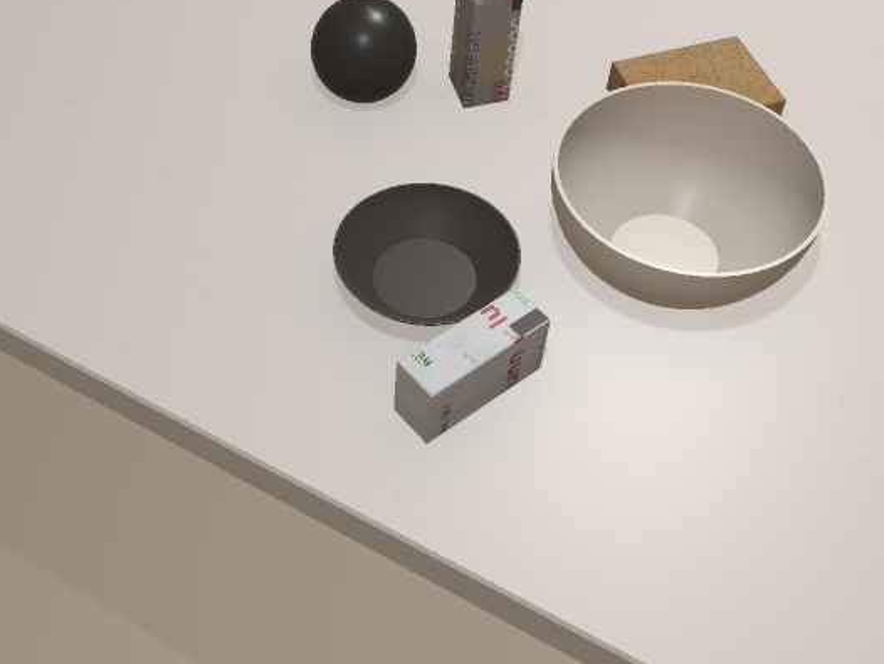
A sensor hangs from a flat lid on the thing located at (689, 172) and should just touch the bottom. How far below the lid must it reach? 66 mm
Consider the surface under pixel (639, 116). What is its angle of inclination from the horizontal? 75 degrees
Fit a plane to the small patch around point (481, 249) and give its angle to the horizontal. 42 degrees
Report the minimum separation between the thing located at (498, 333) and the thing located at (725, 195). 41 mm
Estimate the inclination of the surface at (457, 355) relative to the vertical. 90 degrees
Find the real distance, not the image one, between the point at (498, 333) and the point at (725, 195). 191 mm
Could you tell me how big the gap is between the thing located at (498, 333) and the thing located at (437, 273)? 6 mm
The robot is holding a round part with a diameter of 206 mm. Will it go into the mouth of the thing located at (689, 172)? No
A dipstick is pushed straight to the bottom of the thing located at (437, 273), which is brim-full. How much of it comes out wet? 23 mm
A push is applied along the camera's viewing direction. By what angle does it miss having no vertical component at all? 52 degrees
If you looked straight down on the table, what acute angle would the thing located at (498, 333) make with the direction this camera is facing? 45 degrees
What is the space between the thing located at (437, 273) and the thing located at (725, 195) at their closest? 24 mm
